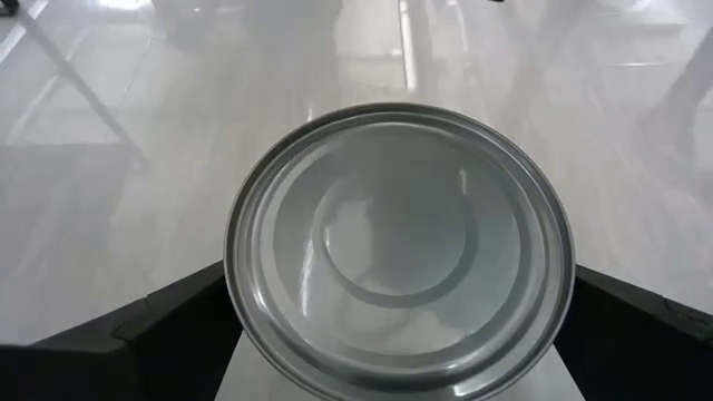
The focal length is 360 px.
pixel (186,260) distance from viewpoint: 5.9 inches.
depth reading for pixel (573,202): 6.5 inches.
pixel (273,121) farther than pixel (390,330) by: 4.6 inches.
